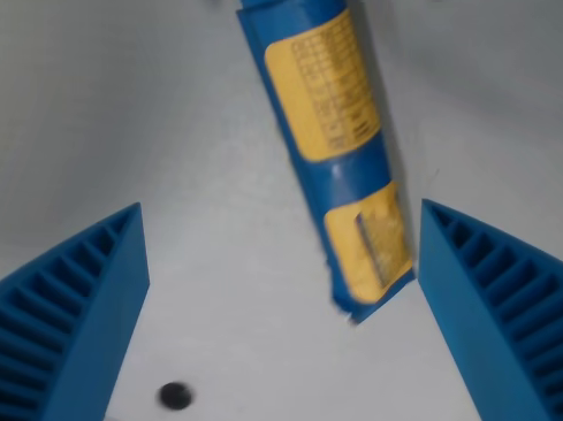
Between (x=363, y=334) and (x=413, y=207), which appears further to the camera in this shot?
(x=363, y=334)

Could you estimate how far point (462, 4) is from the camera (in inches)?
10.71

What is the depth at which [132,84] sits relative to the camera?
11.19 inches

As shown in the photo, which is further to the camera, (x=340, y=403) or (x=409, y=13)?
(x=340, y=403)

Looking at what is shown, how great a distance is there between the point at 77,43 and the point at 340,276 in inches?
5.62

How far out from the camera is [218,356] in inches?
13.44

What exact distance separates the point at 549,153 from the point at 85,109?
0.196 m

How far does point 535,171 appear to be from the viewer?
301 millimetres

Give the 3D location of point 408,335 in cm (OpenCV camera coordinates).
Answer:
(6.1, 6.1, 33.7)

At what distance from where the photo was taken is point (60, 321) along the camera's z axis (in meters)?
0.116

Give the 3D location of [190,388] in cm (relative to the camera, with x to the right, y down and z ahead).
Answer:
(-4.6, 8.9, 34.9)

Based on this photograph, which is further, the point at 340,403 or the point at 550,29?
the point at 340,403

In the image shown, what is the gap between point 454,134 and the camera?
294 millimetres

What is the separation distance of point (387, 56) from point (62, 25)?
12.8 centimetres

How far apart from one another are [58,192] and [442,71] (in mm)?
171

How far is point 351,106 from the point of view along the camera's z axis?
0.855ft

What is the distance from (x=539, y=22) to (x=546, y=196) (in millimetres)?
76

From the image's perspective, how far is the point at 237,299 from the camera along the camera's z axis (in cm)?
32.8

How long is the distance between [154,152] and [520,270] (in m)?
0.204

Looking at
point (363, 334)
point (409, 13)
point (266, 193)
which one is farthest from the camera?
point (363, 334)

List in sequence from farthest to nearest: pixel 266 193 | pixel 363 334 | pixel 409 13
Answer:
pixel 363 334, pixel 266 193, pixel 409 13

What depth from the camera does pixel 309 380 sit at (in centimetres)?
34.8

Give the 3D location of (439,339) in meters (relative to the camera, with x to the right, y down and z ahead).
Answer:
(0.077, 0.063, 0.339)
